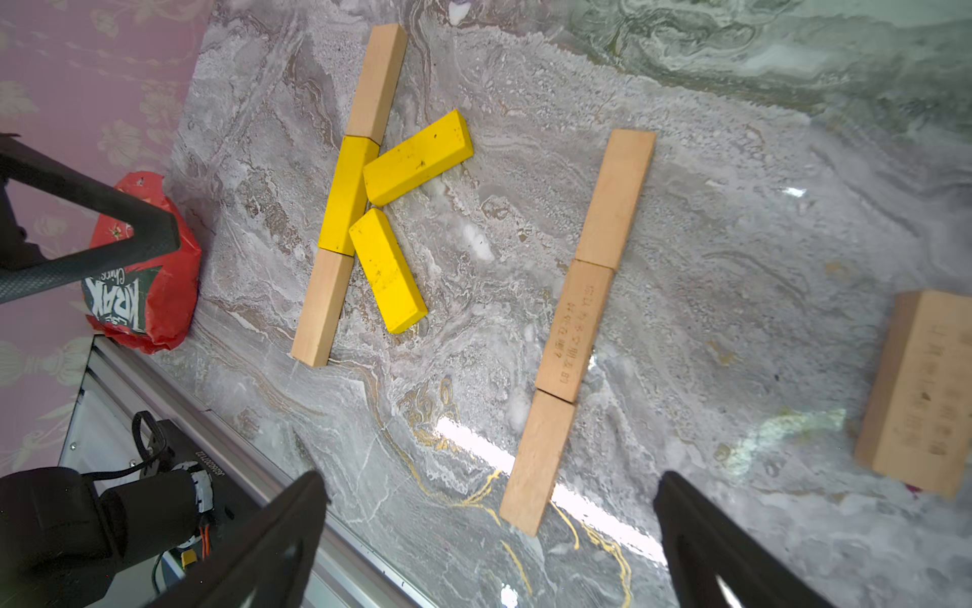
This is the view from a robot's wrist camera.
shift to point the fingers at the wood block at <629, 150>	right 8 cm, up 7 cm
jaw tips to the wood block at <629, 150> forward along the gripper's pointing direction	15 cm
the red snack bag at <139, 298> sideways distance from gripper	left 35 cm
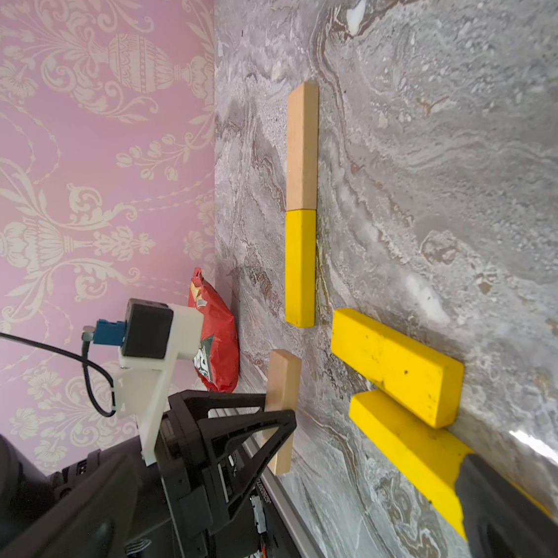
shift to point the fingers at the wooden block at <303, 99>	right 1 cm, up 9 cm
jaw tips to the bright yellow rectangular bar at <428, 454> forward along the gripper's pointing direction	4 cm
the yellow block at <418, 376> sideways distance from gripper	right 6 cm
